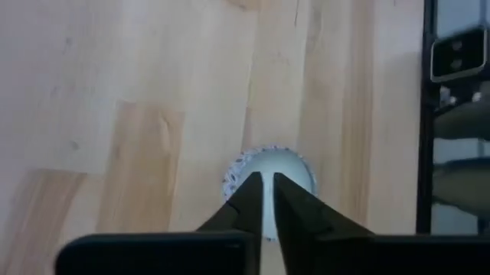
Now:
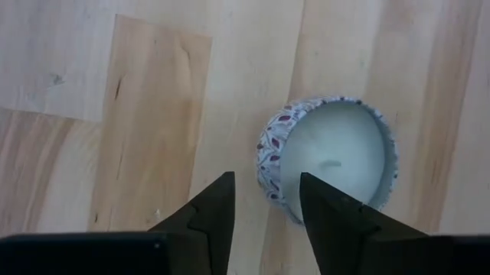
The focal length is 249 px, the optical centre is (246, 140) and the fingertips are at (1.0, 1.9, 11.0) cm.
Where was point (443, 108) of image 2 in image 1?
[356, 153]
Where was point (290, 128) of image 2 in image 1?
[242, 167]
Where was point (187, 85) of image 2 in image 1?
[167, 145]
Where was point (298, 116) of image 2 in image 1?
[247, 159]
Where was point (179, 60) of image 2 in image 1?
[161, 127]
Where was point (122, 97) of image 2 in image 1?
[120, 157]
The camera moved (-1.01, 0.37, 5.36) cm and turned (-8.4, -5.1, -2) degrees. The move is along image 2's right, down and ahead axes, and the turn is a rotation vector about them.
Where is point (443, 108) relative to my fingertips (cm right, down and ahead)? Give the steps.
In image 1: (356, 153)
Lens distortion: small
Corrected for the turn = (356, 153) rotated by (8.4, 5.1, 2) degrees = (384, 121)
Disparity in x = 384 - 443 = -59 px
Pixels from centre = 384 - 246 = 138 px
Depth = (focal length * move right - pixels from centre * move ahead) / disparity = (249 * (-1.01) - 138 * 5.36) / (-59) = (-251.49 - 739.68) / (-59) = -991.17 / (-59) = 16.8 cm
Right of the camera ~ 13.5 cm
Down from the camera ~ -2.2 cm
From the fingertips = (right, down, depth) - fingertips = (13.5, -2.2, 16.8) - (1.0, 1.9, 11.0) = (12.5, -4.1, 5.8) cm
Would closing now pinch that exact spot? no
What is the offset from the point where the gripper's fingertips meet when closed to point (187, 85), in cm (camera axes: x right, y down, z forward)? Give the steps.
In image 1: (167, 145)
Lens distortion: small
Corrected for the turn = (167, 145) rotated by (8.4, 5.1, 2) degrees = (191, 106)
Disparity in y = 106 - 85 = 21 px
Pixels from centre = 106 - 140 = -34 px
Depth = (focal length * move down - pixels from centre * move ahead) / disparity = (249 * 0.37 - (-34) * 5.36) / 21 = (92.13 - (-182.24)) / 21 = 274.37 / 21 = 13.1 cm
Right of the camera = (x - centre x) * depth / focal length = (187 - 246) * 13.1 / 249 = -3.1 cm
Down from the camera = (y - centre y) * depth / focal length = (85 - 140) * 13.1 / 249 = -2.9 cm
From the fingertips = (right, down, depth) - fingertips = (-3.1, -2.9, 13.1) - (1.0, 1.9, 11.0) = (-4.1, -4.8, 2.1) cm
Would closing now pinch that exact spot? no
